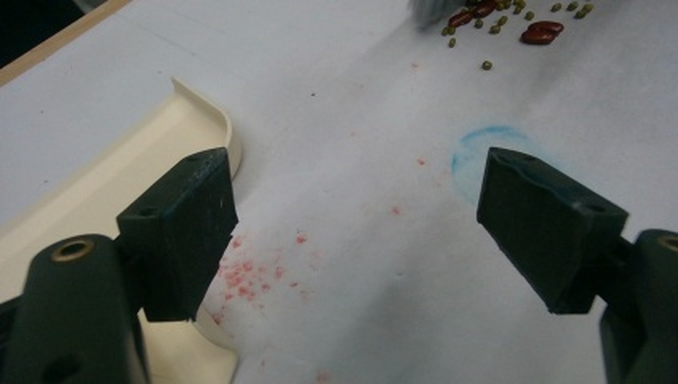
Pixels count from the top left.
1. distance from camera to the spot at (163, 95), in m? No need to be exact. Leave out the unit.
0.25
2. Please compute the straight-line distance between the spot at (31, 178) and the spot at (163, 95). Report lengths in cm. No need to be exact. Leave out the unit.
10
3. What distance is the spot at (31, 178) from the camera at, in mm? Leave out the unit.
230
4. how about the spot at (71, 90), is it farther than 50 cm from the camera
No.
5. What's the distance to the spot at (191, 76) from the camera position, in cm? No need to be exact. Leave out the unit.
26
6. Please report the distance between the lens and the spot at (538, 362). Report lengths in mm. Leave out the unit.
118
